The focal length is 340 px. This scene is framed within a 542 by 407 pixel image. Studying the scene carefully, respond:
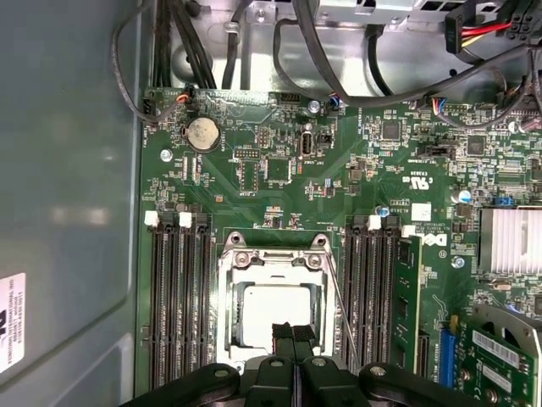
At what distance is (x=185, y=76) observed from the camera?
0.232m

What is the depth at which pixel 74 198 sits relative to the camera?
5.71 inches

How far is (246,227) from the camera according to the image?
218mm

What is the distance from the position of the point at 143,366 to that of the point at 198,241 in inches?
3.51

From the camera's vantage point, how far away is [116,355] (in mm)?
198

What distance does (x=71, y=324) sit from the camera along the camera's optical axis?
0.146 meters

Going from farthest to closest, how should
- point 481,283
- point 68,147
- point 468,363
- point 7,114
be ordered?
point 481,283, point 468,363, point 68,147, point 7,114

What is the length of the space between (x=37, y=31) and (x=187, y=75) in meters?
0.120

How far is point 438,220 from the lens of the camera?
22.2 cm

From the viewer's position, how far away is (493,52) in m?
0.234

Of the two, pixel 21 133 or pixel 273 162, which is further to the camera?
pixel 273 162

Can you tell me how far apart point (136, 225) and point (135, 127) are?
0.203 feet

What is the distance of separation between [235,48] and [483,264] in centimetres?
22.2

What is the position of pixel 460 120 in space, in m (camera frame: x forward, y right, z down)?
(0.223, 0.127, -0.059)

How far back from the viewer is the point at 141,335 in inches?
8.47

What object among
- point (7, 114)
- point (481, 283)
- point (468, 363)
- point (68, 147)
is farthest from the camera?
point (481, 283)

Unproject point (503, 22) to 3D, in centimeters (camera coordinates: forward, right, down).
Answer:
(16.7, 11.7, -9.4)

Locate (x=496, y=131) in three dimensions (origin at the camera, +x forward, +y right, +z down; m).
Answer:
(0.223, 0.152, -0.052)

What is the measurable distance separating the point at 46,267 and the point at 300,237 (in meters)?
0.140

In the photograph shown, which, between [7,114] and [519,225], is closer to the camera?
[7,114]

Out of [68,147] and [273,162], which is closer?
[68,147]

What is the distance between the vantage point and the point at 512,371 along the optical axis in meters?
0.164

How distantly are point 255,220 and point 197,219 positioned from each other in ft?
0.123
